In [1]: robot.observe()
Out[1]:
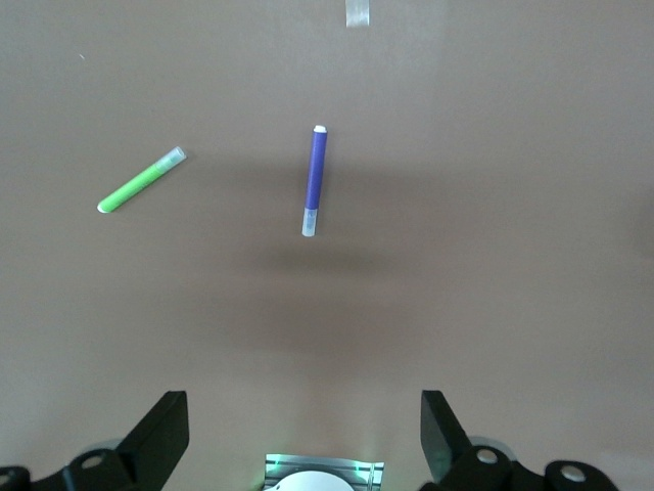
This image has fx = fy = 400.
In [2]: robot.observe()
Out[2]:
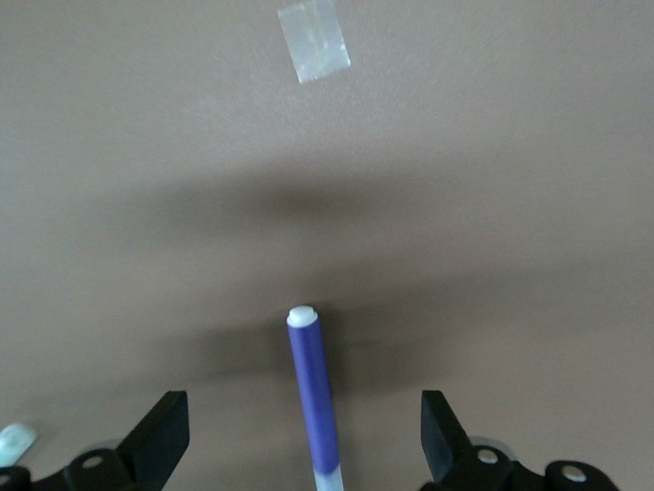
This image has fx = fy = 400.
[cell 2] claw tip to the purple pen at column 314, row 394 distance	3.9 centimetres
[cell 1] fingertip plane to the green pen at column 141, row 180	32.1 centimetres
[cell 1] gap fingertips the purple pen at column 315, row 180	33.4 centimetres
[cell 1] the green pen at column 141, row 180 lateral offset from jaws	21.7 centimetres to the left
